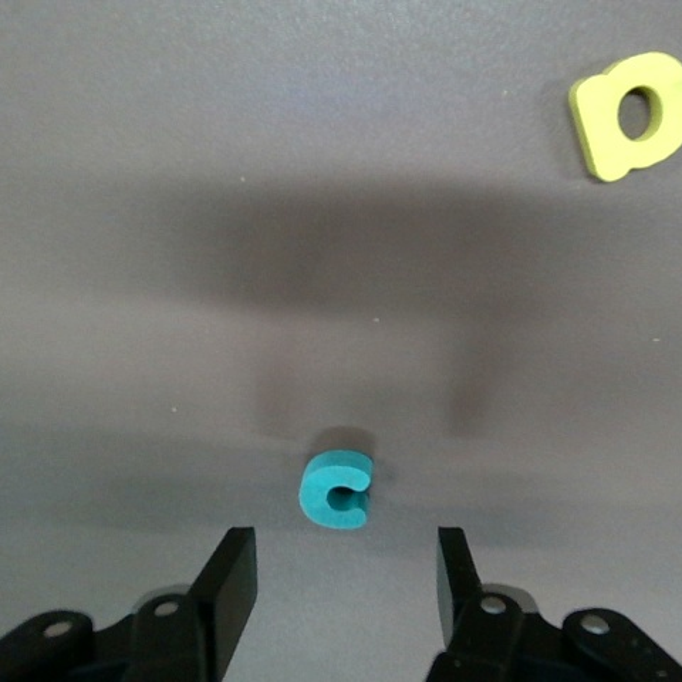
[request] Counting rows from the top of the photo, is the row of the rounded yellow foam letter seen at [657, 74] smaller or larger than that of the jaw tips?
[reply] smaller
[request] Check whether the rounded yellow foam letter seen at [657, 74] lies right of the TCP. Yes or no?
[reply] yes
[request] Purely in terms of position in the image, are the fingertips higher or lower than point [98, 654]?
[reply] higher
